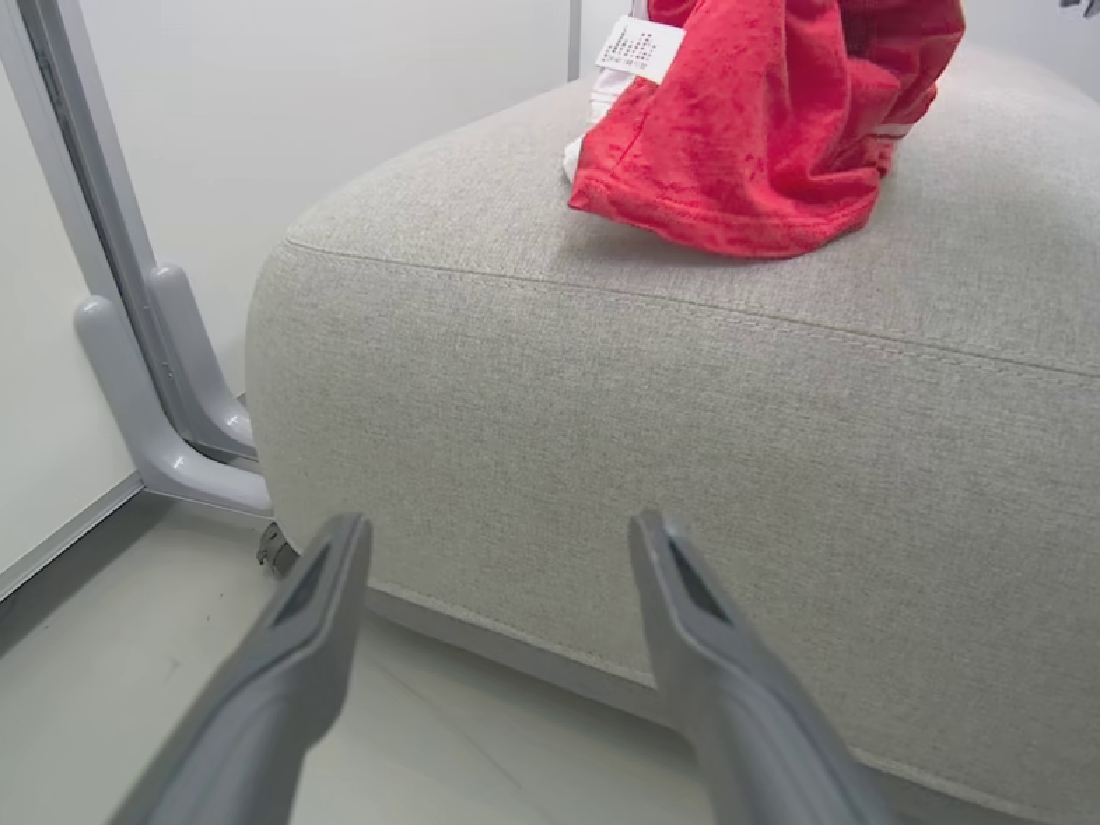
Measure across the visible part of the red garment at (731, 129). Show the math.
Physical size ~ 14.4 cm
Edges: (592, 129), (906, 129)
Apparent size = 906 - 592 = 314 px
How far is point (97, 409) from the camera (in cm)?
57.6
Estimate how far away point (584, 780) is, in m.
0.471
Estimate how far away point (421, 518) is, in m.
0.395
